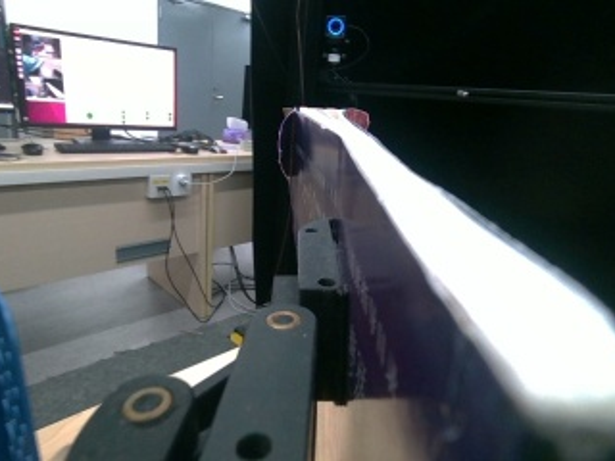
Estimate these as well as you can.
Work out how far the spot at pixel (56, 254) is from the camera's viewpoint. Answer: About 140.1 centimetres from the camera.
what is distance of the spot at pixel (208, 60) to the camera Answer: Estimated at 507.1 centimetres.
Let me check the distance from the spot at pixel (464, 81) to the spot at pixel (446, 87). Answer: About 5.7 centimetres.
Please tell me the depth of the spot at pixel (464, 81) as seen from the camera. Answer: Depth: 123.1 centimetres.
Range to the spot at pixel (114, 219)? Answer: Around 150.9 centimetres.
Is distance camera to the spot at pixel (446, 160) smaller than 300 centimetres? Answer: Yes.
